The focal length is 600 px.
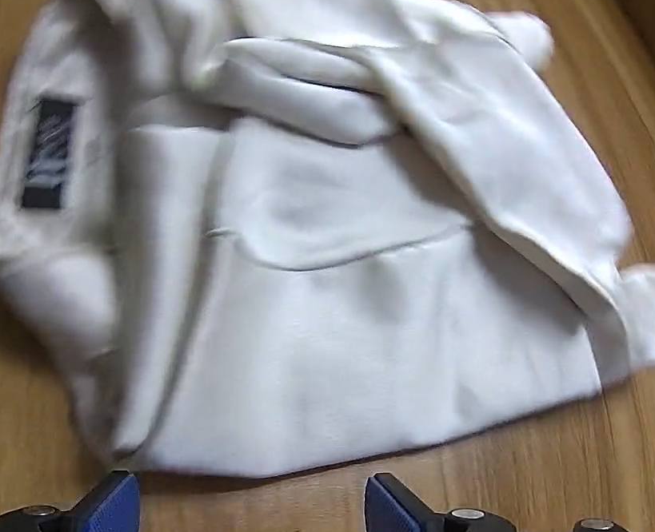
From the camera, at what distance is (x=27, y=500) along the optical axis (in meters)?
0.150

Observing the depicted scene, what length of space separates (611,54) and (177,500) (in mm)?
503

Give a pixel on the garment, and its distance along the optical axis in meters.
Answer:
[306,246], 0.209 meters

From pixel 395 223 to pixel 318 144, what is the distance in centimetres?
4.1

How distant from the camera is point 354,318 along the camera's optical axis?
0.216m

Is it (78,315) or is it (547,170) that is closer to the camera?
(78,315)

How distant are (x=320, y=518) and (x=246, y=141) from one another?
0.133m

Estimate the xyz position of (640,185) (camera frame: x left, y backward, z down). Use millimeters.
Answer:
(-225, -386, -64)

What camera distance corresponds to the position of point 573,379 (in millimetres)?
253

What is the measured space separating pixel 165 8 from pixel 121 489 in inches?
7.91

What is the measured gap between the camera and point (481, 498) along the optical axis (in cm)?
21.8

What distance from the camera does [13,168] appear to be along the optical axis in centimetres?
19.0

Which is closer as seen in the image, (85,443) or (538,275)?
(85,443)

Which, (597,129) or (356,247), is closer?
(356,247)

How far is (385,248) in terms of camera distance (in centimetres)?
22.4

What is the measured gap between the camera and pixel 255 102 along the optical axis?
20.9 cm

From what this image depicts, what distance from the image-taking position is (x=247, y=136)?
8.25 inches

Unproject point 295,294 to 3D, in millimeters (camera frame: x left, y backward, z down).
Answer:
(11, -201, 10)
